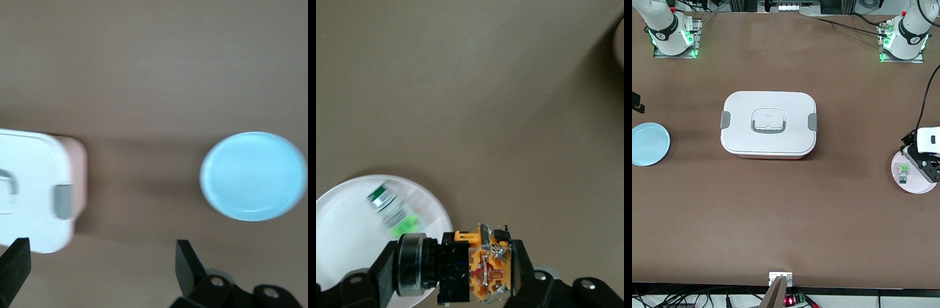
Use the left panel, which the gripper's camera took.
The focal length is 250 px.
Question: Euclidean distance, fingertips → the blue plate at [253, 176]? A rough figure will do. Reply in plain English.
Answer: The gap from the gripper tips to the blue plate at [253, 176] is around 43 cm.

